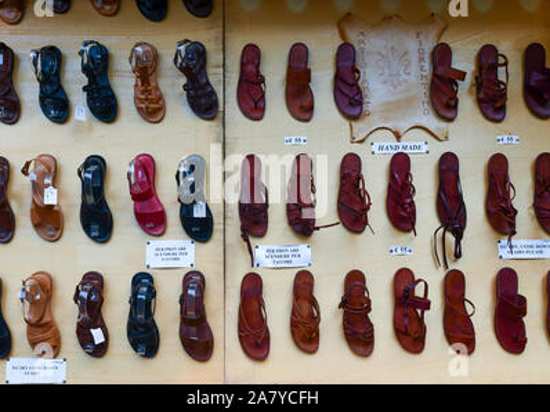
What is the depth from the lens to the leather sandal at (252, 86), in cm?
171.2
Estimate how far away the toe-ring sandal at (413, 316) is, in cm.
162.5
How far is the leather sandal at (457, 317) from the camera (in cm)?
163.0
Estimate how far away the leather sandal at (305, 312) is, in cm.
162.8
